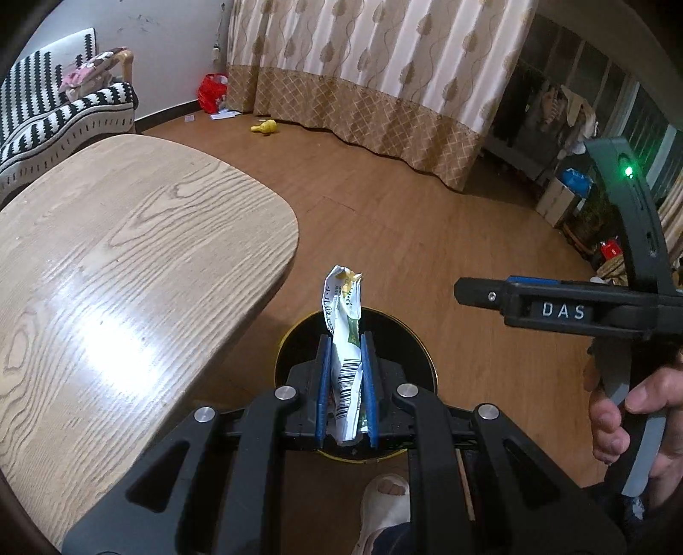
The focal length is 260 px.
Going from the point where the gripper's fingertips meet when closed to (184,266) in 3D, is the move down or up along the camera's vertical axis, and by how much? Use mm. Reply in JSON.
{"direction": "up", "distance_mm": 43}

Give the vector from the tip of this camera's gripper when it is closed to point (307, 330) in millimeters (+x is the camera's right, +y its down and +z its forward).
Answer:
(-55, 48, 274)

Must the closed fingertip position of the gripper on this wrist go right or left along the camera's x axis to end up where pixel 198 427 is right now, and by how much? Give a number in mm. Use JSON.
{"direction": "left", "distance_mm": 40}

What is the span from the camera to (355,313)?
0.146 meters

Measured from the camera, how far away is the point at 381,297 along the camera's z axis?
805 mm

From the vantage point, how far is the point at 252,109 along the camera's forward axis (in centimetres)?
169.4

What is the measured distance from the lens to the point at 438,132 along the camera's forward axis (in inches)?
52.49

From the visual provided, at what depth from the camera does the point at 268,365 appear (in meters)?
0.588

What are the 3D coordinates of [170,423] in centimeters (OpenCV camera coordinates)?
(-9.8, 8.2, 10.7)

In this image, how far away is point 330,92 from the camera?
1.442 metres

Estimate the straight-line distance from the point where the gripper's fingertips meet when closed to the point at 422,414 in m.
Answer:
0.069

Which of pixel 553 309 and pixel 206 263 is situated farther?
pixel 206 263

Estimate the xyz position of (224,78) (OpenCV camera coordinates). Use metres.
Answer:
(-0.989, -1.663, 1.561)

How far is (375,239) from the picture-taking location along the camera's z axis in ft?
3.222

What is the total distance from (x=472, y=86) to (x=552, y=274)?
121.4cm

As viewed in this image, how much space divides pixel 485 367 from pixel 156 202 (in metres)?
0.890

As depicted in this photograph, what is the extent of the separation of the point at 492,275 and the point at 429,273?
36.3 cm

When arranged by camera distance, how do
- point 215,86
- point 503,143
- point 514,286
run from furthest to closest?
point 503,143
point 215,86
point 514,286

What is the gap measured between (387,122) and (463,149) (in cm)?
49.6

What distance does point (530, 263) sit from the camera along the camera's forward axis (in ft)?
3.986

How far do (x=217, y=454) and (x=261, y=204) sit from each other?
0.751 feet

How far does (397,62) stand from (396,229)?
3.507 ft

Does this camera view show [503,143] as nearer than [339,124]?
No

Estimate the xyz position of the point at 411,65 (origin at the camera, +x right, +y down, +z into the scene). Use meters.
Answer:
(0.400, -1.228, 1.119)

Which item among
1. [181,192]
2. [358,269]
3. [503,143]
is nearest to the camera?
[181,192]

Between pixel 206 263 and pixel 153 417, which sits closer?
pixel 153 417

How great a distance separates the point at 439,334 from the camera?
29.90 inches
